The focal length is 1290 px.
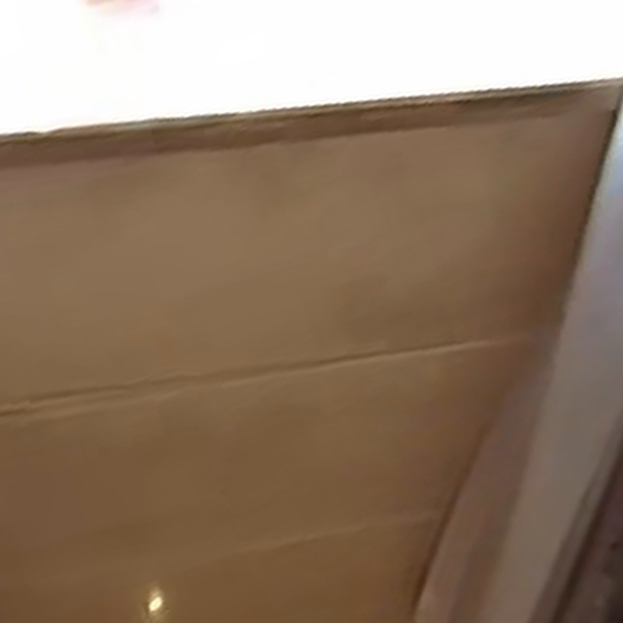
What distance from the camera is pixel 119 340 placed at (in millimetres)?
1520

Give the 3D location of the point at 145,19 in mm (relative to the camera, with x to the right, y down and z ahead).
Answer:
(-121, -212, 953)

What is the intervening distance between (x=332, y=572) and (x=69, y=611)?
0.33m

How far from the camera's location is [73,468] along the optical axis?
1561 mm

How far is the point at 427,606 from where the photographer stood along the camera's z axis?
1.46m

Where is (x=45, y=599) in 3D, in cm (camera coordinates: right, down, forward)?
(-33.1, 35.9, 158.7)

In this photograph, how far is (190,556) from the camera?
1598mm

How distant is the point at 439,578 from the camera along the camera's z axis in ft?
4.46

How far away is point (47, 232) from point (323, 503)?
1.496 ft

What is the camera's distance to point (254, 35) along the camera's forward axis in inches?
37.87

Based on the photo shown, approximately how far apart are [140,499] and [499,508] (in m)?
0.53

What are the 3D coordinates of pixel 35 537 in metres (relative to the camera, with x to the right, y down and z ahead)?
(-0.340, 0.278, 1.574)

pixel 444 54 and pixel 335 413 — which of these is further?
pixel 335 413

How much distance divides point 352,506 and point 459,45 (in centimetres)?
72.6

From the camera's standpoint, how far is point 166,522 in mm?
1585

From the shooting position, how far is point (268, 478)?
155.5cm

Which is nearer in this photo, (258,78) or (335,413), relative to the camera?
(258,78)

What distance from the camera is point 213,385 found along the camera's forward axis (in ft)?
5.02

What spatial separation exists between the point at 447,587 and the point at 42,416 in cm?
52.9

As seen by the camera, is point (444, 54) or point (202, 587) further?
point (202, 587)

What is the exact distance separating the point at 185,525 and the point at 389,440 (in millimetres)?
287
